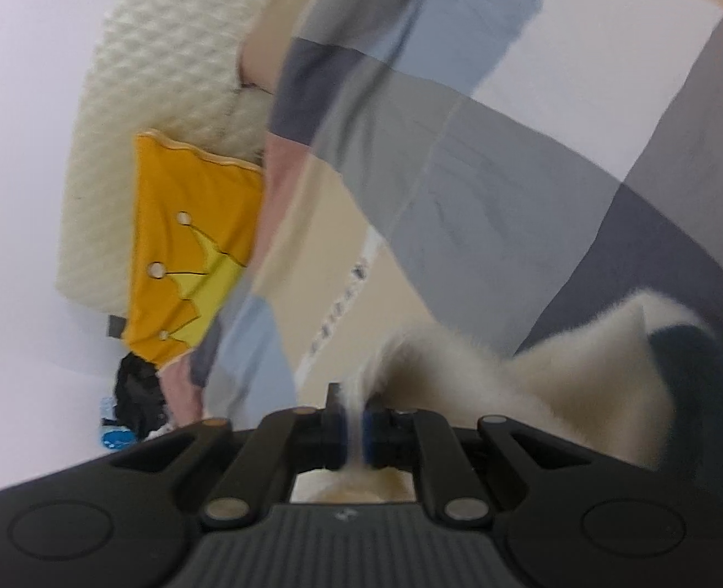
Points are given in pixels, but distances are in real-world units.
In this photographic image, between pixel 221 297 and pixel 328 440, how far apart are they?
2.664 ft

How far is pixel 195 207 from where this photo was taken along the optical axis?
80.9 centimetres

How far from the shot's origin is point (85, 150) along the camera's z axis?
79.3 cm

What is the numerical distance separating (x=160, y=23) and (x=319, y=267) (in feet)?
2.28

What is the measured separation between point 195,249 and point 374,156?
0.54 meters

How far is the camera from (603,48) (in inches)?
8.57

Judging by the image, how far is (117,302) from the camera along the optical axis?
3.528 ft

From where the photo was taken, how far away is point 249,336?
672 millimetres

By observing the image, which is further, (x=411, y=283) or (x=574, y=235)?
(x=411, y=283)

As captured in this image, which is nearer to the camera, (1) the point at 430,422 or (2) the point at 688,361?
(1) the point at 430,422

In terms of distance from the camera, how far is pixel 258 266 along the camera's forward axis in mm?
685

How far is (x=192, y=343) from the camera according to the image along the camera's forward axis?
93.4 cm

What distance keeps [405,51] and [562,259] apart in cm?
37.6

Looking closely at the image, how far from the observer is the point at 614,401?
0.478 feet

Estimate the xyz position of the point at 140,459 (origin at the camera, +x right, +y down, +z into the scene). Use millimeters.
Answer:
(-45, 34, 69)

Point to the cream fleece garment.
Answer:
[534, 388]

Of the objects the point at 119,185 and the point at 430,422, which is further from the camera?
the point at 119,185

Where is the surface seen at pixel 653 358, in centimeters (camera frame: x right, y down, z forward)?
(13.8, 3.0, 15.5)
